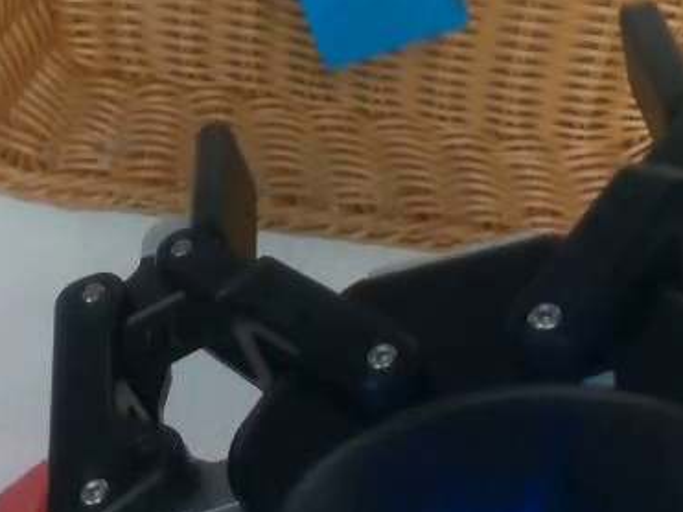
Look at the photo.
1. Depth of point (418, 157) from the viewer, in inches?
17.1 in
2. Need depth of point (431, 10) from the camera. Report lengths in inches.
14.1 in
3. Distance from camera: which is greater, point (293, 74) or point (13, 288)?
point (13, 288)
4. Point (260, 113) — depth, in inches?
17.1 in
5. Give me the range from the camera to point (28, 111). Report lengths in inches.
16.1 in
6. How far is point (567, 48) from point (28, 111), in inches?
8.0 in
